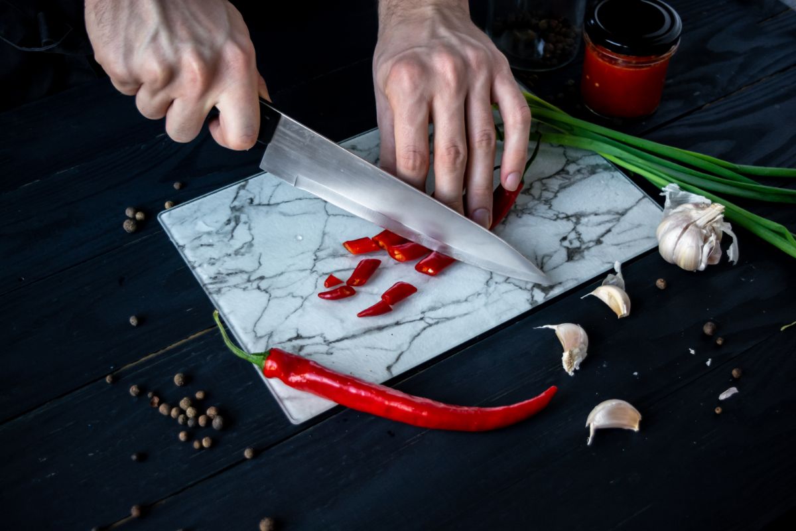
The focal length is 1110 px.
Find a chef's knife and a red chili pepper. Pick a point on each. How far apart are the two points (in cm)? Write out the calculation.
Chef's knife: at (382, 196), depth: about 62.3 cm
Red chili pepper: at (383, 395), depth: about 57.5 cm
Offset across the image: about 10.5 cm
Depth offset = 62.3 - 57.5 = 4.8 cm
Distance = sqrt(offset across the image^2 + depth offset^2) = sqrt(10.5^2 + 4.8^2) = 11.5 cm
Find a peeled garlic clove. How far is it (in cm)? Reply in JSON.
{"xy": [612, 417], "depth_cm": 56.7}
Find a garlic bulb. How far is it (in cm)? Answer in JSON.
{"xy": [692, 231], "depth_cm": 61.7}
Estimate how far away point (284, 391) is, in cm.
58.8
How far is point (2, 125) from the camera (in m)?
0.720
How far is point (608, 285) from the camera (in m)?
0.617
